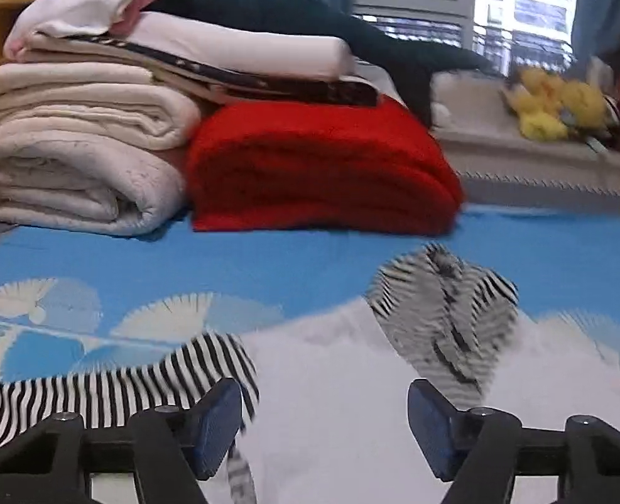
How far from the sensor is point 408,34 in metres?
1.897

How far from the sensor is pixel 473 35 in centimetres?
186.4

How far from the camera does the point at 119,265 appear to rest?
0.586m

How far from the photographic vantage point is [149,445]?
0.081 m

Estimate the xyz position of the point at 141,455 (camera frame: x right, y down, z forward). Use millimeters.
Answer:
(-32, 37, 77)

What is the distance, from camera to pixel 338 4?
5.549 ft

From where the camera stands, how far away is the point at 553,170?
1.323m

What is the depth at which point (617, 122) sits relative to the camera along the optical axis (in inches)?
54.18

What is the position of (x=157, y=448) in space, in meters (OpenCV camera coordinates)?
(-0.029, 0.037, 0.080)

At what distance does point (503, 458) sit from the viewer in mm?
75

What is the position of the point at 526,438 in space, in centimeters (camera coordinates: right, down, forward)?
(4.4, 3.8, 8.3)

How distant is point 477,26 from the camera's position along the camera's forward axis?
1.843 metres
